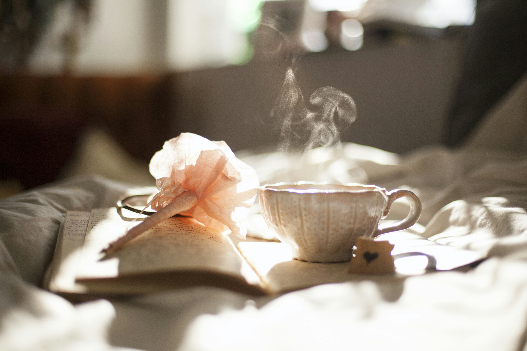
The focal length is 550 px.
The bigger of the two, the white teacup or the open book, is the open book.
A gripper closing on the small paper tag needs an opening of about 1.1 inches.
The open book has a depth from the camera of 14.8 inches.
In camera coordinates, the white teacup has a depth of 16.2 inches.
